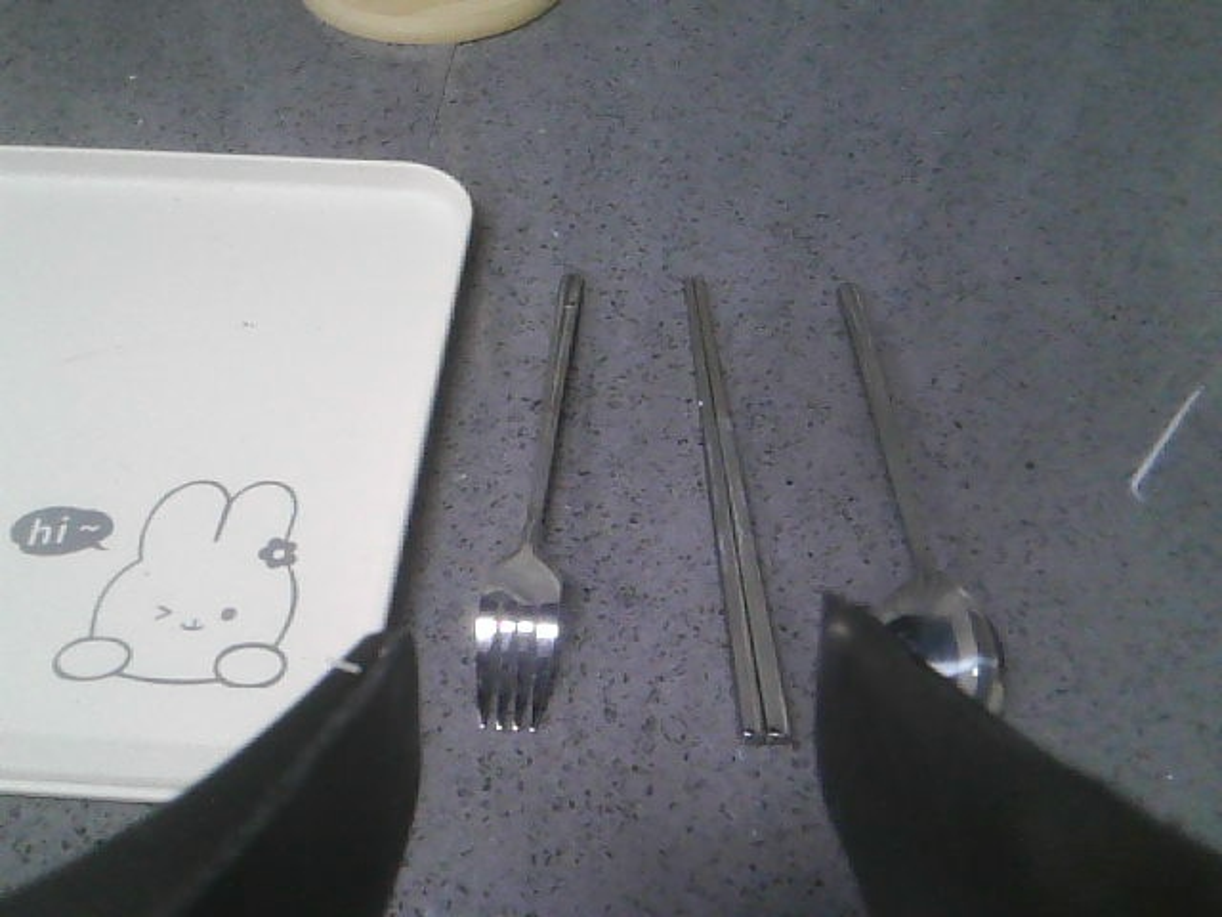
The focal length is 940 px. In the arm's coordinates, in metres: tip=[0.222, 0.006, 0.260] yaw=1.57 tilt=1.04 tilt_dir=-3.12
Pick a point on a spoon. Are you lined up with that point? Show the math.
Spoon: at (930, 612)
Where the gripper would land if lowered vertically: below the image
Error right in the image ≈ 0.089 m
Error up in the image ≈ 0.092 m
Image right, in the arm's axes = (cos(yaw), sin(yaw)) = (cos(1.57), sin(1.57)) = (0.001, 1.000)
Image up, in the arm's axes = (-sin(yaw), cos(yaw)) = (-1.000, 0.001)
Move = error right × image right + error up × image up = 0.089 × (0.001, 1.000) + 0.092 × (-1.000, 0.001) = (-0.092, 0.089) m
New position = tip + move = (0.222, 0.006) + (-0.092, 0.089) = (0.130, 0.095) m
Length of the move = √((-0.092)² + 0.089²) = 0.128 m
Lined up (within 0.02 m)? 0.128 ≥ 0.02, so no
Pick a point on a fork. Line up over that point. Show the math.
Fork: at (520, 597)
Where the gripper would land if lowered vertically: below the image
Error right in the image ≈ -0.037 m
Error up in the image ≈ 0.097 m
Image right, in the arm's axes = (cos(yaw), sin(yaw)) = (cos(1.57), sin(1.57)) = (0.001, 1.000)
Image up, in the arm's axes = (-sin(yaw), cos(yaw)) = (-1.000, 0.001)
Move = error right × image right + error up × image up = -0.037 × (0.001, 1.000) + 0.097 × (-1.000, 0.001) = (-0.097, -0.037) m
New position = tip + move = (0.222, 0.006) + (-0.097, -0.037) = (0.125, -0.031) m
Length of the move = √((-0.097)² + (-0.037)²) = 0.104 m
Lined up before moving (within 0.02 m)? 0.104 ≥ 0.02, so no
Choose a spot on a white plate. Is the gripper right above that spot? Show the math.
White plate: at (226, 323)
Where the gripper would land if lowered vertically: below the image
Error right in the image ≈ -0.155 m
Error up in the image ≈ 0.216 m
Image right, in the arm's axes = (cos(yaw), sin(yaw)) = (cos(1.57), sin(1.57)) = (0.001, 1.000)
Image up, in the arm's axes = (-sin(yaw), cos(yaw)) = (-1.000, 0.001)
Move = error right × image right + error up × image up = -0.155 × (0.001, 1.000) + 0.216 × (-1.000, 0.001) = (-0.216, -0.155) m
New position = tip + move = (0.222, 0.006) + (-0.216, -0.155) = (0.006, -0.149) m
Length of the move = √((-0.216)² + (-0.155)²) = 0.266 m
Lined up (within 0.02 m)? 0.266 ≥ 0.02, so no
